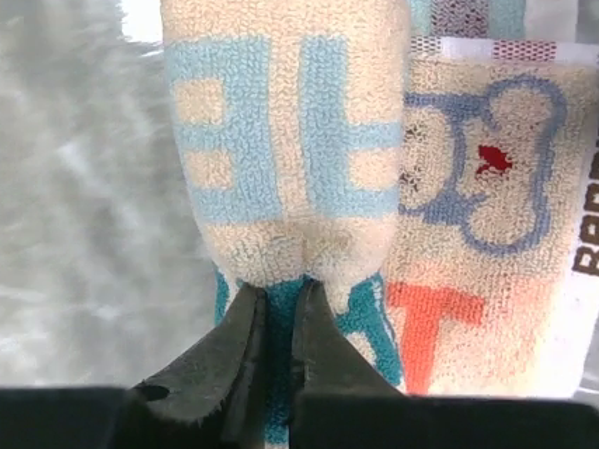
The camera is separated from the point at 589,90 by 16.3 centimeters.
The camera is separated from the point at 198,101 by 11.8 centimeters.
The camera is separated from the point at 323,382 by 8.0 centimeters.
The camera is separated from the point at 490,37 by 15.8 centimeters.
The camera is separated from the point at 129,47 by 16.3 centimeters.
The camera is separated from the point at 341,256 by 13.3 centimeters.
